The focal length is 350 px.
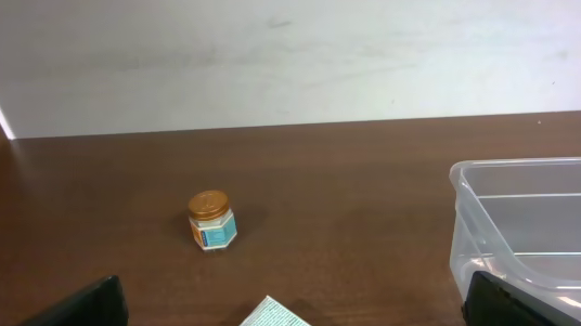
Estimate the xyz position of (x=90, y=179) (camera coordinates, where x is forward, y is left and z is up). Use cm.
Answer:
(51.1, 28.8, -2.4)

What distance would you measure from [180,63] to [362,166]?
0.348 m

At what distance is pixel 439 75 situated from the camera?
585mm

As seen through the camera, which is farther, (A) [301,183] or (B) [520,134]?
(B) [520,134]

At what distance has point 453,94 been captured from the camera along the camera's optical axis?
1.967 feet

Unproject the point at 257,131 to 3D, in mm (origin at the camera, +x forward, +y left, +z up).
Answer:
(618, 57, 55)

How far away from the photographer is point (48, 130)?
66.6 centimetres

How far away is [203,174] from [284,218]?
161 millimetres

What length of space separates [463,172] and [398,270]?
0.113 metres

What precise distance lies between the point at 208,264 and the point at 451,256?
227 mm

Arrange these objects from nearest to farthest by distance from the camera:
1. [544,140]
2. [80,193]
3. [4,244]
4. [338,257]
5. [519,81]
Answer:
[338,257] → [4,244] → [80,193] → [544,140] → [519,81]

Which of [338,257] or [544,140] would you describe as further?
[544,140]

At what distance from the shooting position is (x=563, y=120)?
56.9 cm

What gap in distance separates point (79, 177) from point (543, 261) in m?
0.580

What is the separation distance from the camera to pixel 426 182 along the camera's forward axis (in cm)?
44.1

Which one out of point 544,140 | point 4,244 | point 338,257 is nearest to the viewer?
point 338,257

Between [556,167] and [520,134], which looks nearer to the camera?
[556,167]

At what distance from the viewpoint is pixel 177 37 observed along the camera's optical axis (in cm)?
57.4

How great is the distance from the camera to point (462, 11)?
53.7cm

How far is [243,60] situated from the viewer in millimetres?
588

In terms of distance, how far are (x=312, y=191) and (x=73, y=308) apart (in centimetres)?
37.5

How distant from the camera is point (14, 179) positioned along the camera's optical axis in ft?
1.736

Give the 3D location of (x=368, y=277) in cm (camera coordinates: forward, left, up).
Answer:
(31.3, -7.0, -10.3)
